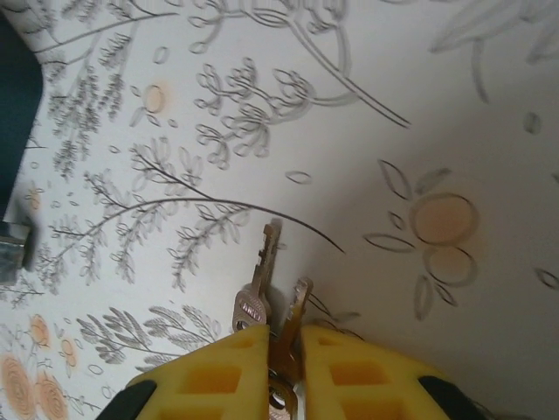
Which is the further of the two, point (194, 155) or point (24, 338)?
point (24, 338)

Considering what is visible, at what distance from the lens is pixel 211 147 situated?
0.102 meters

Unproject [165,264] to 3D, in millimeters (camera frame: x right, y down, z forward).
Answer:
(-41, 19, 119)

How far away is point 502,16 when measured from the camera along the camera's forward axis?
63mm

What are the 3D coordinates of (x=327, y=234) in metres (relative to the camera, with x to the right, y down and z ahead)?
(0.012, 0.006, 0.086)

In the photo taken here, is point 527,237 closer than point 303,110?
Yes

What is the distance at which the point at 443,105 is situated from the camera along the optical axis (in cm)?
7.0

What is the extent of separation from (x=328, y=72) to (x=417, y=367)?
67mm

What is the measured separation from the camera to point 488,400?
72 millimetres

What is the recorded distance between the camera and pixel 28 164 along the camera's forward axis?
160 millimetres

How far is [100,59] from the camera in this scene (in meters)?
0.123

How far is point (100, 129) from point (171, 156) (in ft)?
0.128

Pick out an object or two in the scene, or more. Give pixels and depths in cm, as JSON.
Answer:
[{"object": "key", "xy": [296, 310], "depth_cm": 9.3}, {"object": "small grey metal block", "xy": [12, 249], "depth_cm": 15.5}]

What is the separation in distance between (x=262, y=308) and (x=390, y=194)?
0.048 metres

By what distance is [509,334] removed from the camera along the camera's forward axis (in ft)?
0.226

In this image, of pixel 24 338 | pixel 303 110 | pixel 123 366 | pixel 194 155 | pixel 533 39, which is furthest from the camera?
pixel 24 338

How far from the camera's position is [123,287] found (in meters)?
0.133
